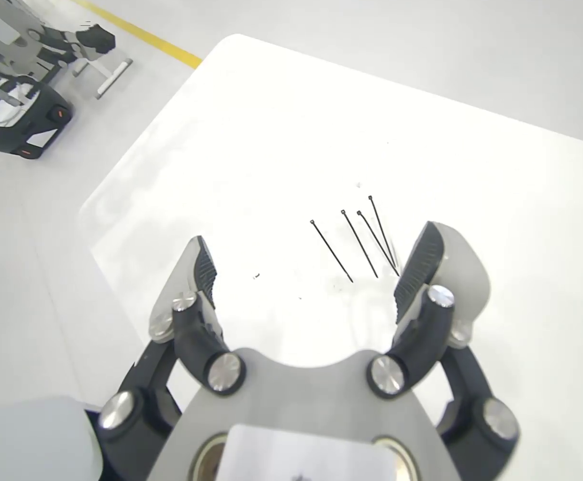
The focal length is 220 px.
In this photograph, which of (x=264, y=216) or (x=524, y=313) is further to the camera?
(x=264, y=216)

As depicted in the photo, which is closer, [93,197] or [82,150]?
[93,197]

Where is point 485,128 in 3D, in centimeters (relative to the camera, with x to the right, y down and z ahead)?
(26.7, -15.4, 26.0)

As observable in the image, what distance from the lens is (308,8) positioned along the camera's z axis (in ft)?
4.52

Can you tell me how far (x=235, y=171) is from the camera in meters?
0.40

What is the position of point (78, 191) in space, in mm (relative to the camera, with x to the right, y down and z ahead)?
(-1679, -407, 1815)

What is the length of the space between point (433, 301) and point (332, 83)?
1.412ft

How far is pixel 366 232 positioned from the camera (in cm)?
29.0

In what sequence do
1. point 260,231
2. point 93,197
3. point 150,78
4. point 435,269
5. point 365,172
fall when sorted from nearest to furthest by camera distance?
point 435,269, point 365,172, point 260,231, point 93,197, point 150,78

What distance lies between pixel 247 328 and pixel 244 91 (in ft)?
1.52

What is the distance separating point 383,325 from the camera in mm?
261

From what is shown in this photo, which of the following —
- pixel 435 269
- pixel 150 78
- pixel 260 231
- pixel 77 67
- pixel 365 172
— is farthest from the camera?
pixel 77 67

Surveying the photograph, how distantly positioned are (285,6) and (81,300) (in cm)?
251.5

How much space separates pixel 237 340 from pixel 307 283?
131 mm

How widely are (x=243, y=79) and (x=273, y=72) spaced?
7.2 cm

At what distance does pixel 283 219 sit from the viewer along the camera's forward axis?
0.34 metres

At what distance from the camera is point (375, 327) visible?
26.4 cm

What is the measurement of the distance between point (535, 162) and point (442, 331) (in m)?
0.33

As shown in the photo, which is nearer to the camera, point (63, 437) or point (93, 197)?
point (63, 437)

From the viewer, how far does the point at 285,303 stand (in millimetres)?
312

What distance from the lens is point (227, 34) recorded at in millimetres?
1625

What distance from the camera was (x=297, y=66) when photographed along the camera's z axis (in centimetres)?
40.4

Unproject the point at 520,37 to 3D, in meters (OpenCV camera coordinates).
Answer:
(1.086, -0.962, 0.836)
